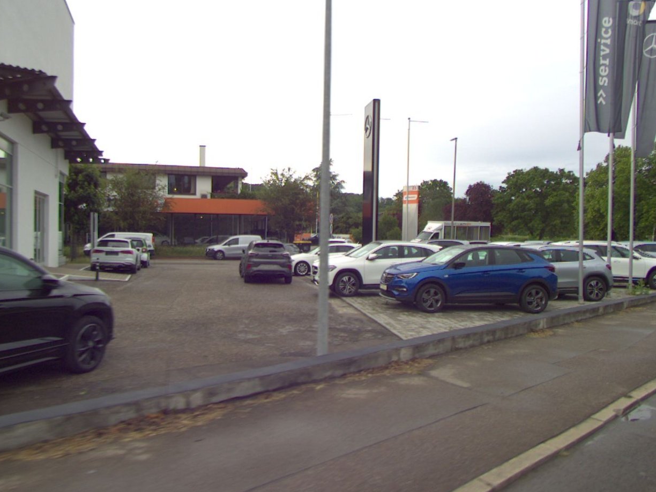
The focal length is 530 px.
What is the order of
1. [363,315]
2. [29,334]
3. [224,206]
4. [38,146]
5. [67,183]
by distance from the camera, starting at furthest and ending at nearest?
1. [224,206]
2. [67,183]
3. [38,146]
4. [363,315]
5. [29,334]

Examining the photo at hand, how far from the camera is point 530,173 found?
73252mm

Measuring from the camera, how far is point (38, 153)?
687 inches

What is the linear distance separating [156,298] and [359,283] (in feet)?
19.0

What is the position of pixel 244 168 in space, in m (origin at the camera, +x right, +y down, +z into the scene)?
(-7.49, -6.66, 46.77)

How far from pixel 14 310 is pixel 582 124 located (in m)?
15.2

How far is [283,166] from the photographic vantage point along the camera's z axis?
43.7 metres

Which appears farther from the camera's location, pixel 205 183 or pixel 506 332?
pixel 205 183

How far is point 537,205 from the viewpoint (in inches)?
2754

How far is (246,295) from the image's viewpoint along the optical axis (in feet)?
49.5

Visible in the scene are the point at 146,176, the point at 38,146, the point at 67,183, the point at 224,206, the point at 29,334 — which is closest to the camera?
the point at 29,334

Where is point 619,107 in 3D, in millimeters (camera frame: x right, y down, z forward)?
(8039, -3697, 15754)

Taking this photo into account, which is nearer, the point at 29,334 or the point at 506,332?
the point at 29,334

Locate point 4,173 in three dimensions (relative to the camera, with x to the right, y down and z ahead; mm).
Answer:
(-9495, -2042, 14712)

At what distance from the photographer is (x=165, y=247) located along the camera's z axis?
41475mm

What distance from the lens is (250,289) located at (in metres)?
16.5

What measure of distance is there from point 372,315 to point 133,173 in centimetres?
3066

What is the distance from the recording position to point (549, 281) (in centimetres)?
1387

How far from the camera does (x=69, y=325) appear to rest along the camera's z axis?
19.2ft

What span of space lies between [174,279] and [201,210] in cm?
2673

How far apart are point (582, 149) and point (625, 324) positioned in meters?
6.51

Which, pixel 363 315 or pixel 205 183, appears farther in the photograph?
pixel 205 183

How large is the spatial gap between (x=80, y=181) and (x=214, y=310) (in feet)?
59.3
